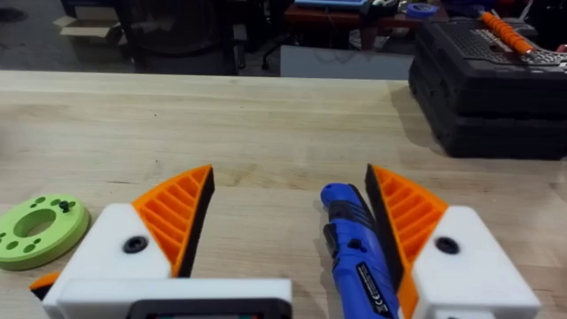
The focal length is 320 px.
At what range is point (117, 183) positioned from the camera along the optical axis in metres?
0.417

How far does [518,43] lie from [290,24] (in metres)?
1.118

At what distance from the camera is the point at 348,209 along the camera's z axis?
0.334 meters

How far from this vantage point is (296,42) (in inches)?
60.33

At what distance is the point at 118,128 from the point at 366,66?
1.215 m

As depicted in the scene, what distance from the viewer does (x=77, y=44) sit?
2886mm

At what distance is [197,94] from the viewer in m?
0.602

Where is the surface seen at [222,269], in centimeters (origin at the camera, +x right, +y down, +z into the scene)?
(-6.4, 11.4, 32.2)

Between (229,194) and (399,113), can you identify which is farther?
(399,113)

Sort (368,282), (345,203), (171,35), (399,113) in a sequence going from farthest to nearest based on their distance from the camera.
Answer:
(171,35)
(399,113)
(345,203)
(368,282)

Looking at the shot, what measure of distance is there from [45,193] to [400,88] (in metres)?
0.590

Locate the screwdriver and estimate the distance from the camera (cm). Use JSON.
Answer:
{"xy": [356, 251], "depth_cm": 29.2}

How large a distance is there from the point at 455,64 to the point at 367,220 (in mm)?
249

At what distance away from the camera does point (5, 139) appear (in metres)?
0.490

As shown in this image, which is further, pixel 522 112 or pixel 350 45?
pixel 350 45

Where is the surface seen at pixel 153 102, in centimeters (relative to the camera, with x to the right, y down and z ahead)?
(-24.0, -9.4, 58.1)

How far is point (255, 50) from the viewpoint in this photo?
9.185 ft

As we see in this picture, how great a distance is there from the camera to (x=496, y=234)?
1.171 ft
